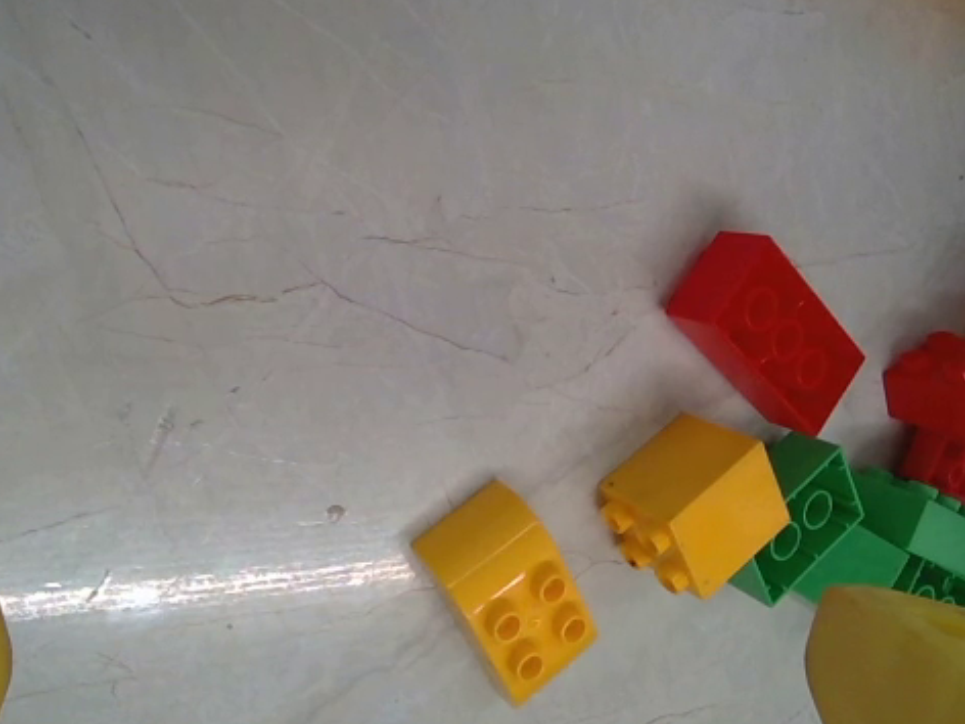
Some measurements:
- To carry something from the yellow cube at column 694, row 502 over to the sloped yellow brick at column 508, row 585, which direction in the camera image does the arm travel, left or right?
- Left
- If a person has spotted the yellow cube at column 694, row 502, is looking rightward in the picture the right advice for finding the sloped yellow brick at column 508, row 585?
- No
